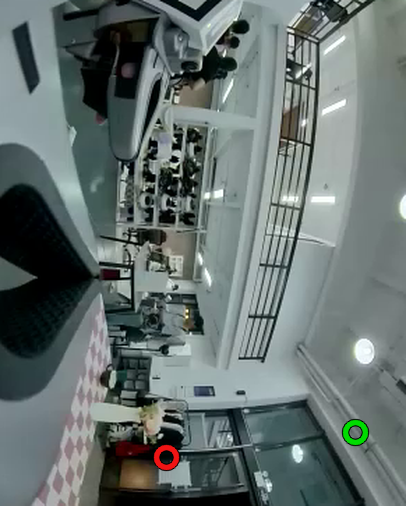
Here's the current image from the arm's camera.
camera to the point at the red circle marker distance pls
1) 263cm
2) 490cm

1

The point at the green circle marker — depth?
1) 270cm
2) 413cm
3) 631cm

1

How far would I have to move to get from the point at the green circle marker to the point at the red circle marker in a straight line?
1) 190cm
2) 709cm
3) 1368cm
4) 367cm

4

